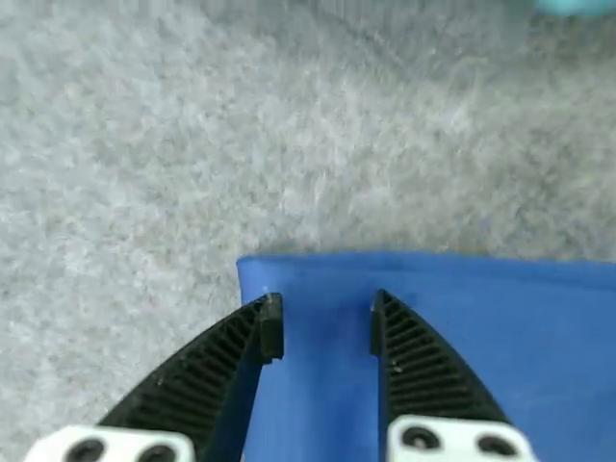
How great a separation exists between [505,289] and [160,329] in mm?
119

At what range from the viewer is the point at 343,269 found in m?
0.14

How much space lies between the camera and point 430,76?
0.13 meters

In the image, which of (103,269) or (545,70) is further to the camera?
(103,269)

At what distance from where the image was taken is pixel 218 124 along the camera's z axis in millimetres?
133

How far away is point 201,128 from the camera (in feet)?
0.44

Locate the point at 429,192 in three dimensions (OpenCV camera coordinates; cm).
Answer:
(4.3, -1.1, 14.1)

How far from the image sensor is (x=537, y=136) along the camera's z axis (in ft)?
0.44

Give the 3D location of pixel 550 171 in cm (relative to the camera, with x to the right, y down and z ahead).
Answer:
(8.0, -1.7, 13.9)

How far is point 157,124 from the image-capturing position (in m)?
0.13

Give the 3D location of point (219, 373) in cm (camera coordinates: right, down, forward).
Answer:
(-1.7, 3.2, 9.4)

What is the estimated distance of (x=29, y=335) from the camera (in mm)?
157

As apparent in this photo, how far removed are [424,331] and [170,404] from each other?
6.0cm

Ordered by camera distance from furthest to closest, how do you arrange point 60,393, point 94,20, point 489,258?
1. point 60,393
2. point 489,258
3. point 94,20

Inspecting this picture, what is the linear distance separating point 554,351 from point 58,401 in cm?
18.1

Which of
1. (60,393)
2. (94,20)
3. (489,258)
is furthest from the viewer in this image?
(60,393)

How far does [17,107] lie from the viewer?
0.13 m

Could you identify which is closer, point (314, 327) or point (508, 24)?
point (508, 24)

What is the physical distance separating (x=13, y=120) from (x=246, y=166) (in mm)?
71

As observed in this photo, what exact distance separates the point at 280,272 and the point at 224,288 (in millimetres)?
22

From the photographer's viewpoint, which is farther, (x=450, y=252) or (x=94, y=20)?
(x=450, y=252)

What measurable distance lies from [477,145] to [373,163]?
0.03 metres

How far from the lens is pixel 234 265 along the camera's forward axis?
0.15 m
